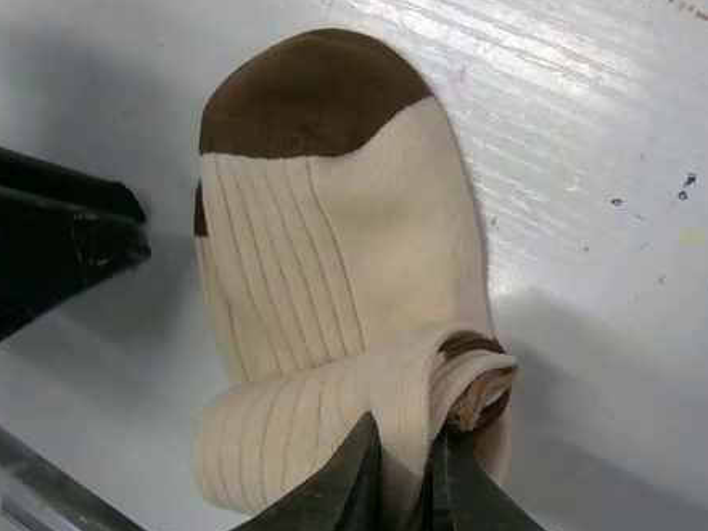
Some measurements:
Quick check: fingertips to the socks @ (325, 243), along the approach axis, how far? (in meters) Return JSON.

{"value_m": 0.051}

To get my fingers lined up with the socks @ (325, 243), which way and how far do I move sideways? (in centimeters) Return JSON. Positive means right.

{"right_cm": -2.5}

